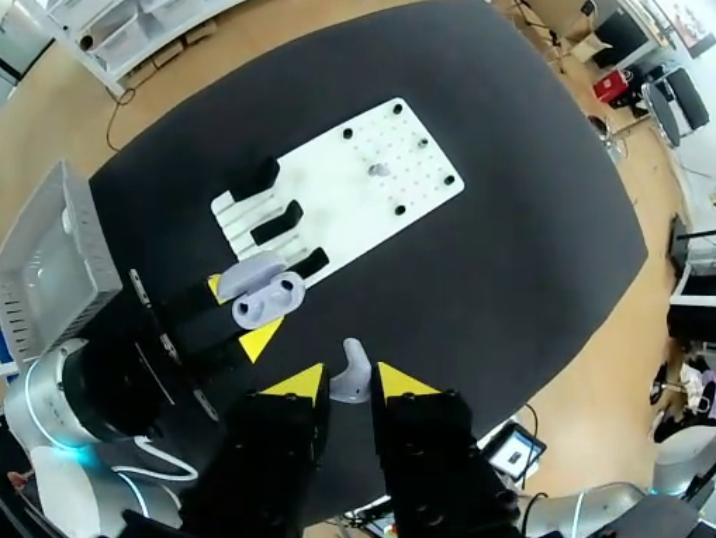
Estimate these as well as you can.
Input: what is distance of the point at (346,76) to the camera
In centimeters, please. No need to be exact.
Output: About 36 cm.
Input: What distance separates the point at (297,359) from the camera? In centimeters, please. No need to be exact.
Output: Close to 35 cm.
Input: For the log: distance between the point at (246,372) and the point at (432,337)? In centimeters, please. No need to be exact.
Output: ~24 cm
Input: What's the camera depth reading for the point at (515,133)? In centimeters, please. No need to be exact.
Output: Close to 38 cm.
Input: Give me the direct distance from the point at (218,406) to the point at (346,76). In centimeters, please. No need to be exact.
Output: ~49 cm
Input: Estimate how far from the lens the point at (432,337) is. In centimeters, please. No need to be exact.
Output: The depth is 36 cm.
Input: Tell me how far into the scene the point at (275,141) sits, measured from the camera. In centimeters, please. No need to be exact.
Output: Its depth is about 36 cm.
